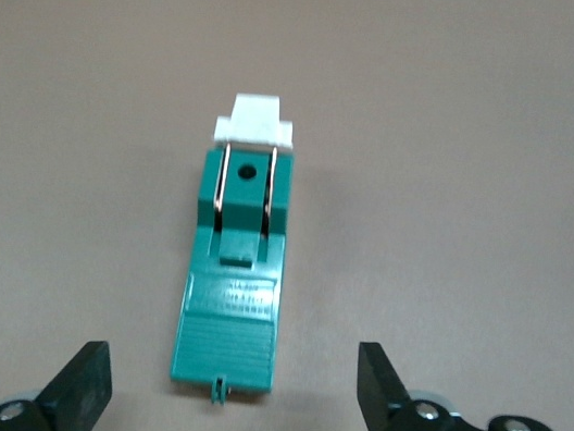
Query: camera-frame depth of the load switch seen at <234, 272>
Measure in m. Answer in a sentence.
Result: From where the picture was taken, the load switch seen at <234, 272> is about 0.188 meters away.
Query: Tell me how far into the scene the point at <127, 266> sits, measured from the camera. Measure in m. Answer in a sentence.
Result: The camera is separated from the point at <127, 266> by 0.218 meters.
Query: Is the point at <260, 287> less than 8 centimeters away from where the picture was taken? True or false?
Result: false
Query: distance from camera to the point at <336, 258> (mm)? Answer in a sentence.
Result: The point at <336, 258> is at a depth of 229 millimeters.
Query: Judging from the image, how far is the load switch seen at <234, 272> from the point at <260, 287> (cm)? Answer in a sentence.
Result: Measured point to point, the load switch seen at <234, 272> and the point at <260, 287> are 1.4 centimeters apart.
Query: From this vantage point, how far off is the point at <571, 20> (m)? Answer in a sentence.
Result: The estimated depth of the point at <571, 20> from the camera is 0.328 meters.
